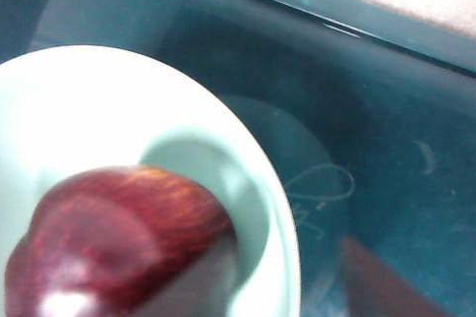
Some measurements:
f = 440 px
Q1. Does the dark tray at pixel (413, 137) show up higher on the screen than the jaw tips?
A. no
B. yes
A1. B.

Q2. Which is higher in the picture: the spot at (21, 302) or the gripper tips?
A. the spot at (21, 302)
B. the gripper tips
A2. B.

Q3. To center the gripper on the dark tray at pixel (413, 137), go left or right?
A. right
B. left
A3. A.

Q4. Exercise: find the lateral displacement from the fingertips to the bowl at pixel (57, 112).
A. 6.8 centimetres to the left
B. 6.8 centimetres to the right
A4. A.

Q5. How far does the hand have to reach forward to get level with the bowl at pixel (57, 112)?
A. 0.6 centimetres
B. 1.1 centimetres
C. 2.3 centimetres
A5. C.

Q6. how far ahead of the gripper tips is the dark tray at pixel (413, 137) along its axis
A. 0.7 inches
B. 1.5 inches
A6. B.

